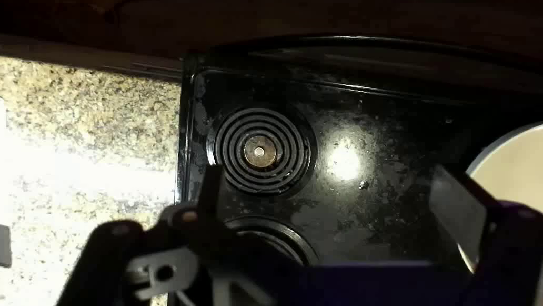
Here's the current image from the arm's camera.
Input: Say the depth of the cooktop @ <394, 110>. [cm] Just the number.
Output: 62
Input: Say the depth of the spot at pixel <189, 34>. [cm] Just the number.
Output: 148
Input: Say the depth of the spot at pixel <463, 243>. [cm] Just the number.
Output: 14
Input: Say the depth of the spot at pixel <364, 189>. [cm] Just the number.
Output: 65
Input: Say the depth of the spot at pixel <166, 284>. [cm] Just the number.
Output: 11
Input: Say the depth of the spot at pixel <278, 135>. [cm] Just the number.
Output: 64
